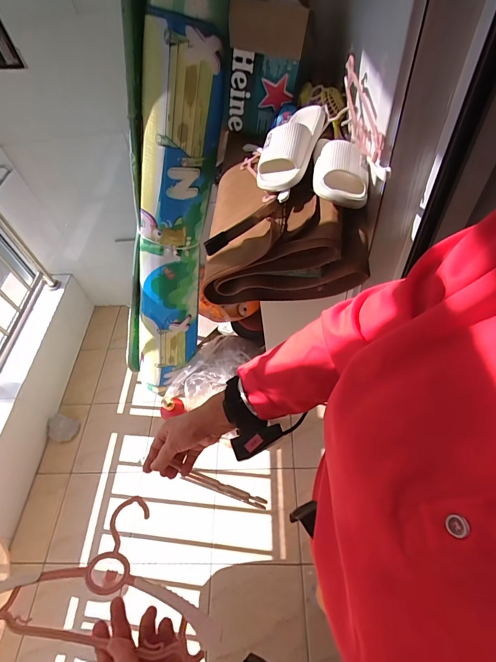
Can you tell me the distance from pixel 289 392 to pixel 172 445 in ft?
0.61

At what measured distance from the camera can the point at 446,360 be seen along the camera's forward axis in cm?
22.5

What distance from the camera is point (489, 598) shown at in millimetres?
167

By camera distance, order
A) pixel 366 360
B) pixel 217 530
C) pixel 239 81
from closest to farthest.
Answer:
pixel 366 360 → pixel 239 81 → pixel 217 530

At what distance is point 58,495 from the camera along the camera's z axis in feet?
4.29

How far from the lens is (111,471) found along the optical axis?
4.418 feet

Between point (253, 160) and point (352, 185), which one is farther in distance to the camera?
point (253, 160)

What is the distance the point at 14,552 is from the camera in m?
1.20

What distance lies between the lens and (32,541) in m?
1.22

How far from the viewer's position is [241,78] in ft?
2.58

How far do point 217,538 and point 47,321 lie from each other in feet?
3.77

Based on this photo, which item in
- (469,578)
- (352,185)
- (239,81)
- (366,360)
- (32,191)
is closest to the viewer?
(469,578)

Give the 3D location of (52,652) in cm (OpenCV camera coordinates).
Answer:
(-60.8, 100.2, 104.7)

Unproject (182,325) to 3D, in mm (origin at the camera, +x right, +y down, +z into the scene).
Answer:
(-239, -20, 1236)

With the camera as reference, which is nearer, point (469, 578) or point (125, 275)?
point (469, 578)

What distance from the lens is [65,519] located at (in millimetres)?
1259

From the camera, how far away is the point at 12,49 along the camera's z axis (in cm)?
77.6

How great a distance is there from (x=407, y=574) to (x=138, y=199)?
1021 millimetres

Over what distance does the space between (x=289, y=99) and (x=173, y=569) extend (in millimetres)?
1446

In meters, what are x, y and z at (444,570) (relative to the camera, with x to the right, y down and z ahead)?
(0.109, 0.133, 0.187)

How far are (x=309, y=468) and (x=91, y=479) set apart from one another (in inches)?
33.69

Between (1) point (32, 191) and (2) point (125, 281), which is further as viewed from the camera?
(2) point (125, 281)

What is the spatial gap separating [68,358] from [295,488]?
1.35m
